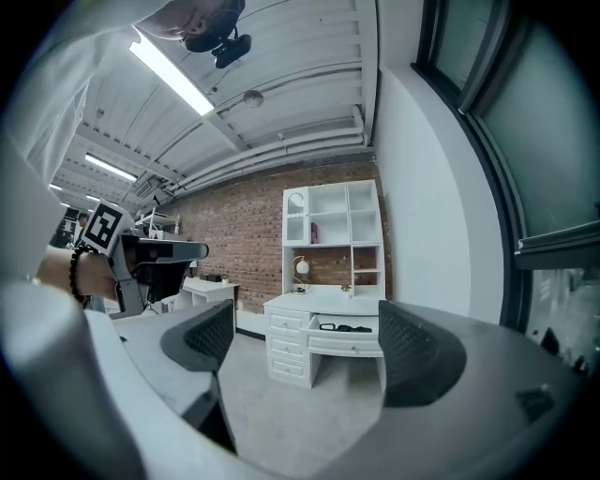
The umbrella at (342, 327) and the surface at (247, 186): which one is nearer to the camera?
umbrella at (342, 327)
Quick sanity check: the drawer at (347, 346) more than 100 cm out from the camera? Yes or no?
No
